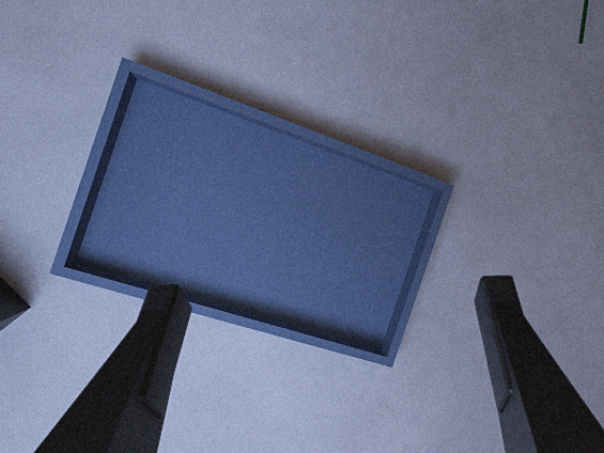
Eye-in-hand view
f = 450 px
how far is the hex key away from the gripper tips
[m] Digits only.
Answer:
0.354
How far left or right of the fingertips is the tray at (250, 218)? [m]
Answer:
0.064 to the left
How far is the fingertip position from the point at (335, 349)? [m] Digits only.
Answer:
0.206
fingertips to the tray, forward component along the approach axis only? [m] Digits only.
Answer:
0.150
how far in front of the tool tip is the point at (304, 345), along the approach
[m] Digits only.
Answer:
0.094
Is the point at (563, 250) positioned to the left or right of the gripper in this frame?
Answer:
right
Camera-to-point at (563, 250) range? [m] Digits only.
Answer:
0.367
